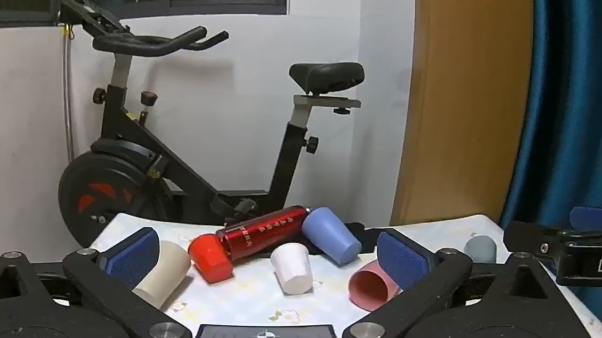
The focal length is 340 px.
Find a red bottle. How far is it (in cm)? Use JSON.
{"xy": [246, 238], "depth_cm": 55.3}
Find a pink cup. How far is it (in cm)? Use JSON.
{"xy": [373, 287], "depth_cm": 47.0}
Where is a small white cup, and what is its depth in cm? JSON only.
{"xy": [289, 259], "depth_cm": 49.7}
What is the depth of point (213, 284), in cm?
50.3
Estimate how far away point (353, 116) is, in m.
1.245
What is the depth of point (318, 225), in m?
0.588
